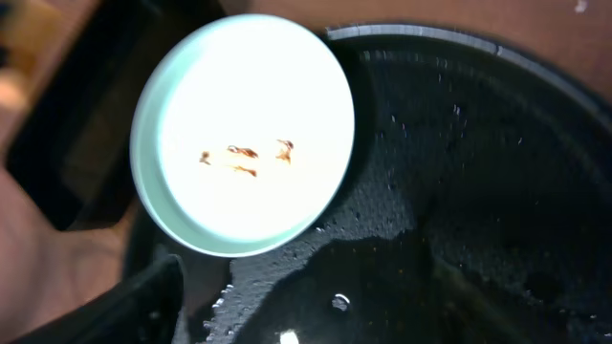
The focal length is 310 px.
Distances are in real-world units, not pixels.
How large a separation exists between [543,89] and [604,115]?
0.033m

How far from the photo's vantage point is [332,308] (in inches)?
8.01

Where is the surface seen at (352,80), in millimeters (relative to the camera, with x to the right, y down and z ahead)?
(39, -71, 244)

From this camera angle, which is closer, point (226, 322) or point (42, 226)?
point (226, 322)

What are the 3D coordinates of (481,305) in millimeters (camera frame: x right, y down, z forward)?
(40, 30, 68)

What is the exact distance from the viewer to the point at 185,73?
0.265 metres

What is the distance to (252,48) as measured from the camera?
0.827ft

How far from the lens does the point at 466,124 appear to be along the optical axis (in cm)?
20.3

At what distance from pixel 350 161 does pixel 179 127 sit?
0.155 meters

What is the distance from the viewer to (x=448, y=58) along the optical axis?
0.710 ft

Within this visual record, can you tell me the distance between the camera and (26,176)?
344 mm

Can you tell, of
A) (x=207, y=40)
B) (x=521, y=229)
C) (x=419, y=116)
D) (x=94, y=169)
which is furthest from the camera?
(x=94, y=169)

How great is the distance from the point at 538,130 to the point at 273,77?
0.622ft

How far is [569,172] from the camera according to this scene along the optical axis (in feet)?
0.572

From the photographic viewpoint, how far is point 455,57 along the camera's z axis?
8.46 inches

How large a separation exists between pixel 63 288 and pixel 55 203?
87mm

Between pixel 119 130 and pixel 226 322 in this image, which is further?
pixel 119 130
